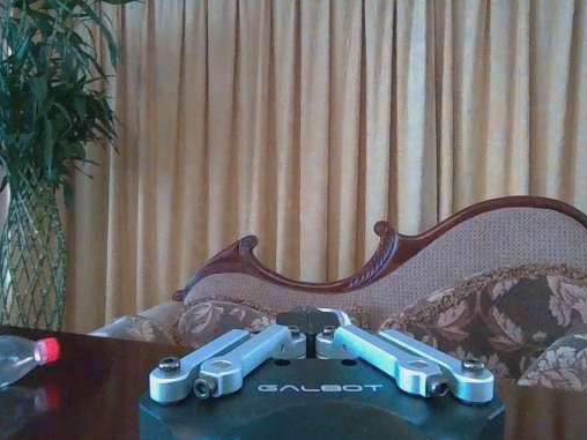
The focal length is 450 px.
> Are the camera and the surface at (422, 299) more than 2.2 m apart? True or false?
False.
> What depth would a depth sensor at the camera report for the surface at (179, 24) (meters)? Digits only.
2.6
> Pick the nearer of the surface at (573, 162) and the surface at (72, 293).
surface at (573, 162)
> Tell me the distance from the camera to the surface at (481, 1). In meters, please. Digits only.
2.2
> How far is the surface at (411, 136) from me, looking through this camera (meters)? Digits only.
2.2
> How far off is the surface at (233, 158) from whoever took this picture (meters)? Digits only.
2.5
